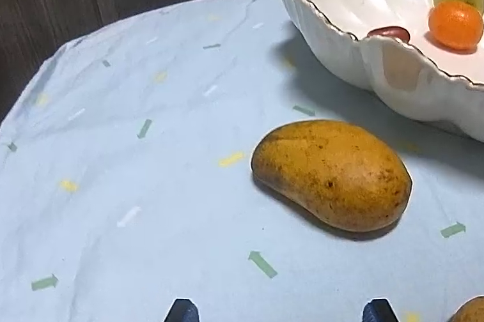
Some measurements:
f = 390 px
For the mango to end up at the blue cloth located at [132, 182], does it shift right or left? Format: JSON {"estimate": "left"}
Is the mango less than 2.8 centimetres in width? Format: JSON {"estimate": false}
